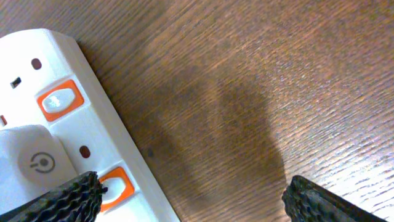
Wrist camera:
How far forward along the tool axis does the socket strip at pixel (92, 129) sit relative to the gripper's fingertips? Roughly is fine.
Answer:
approximately 2 cm
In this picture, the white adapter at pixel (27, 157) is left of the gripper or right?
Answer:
left
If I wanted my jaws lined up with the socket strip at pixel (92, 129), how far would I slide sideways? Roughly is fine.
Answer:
5 cm to the left
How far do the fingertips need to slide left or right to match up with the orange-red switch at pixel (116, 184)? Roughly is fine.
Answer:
4 cm to the left
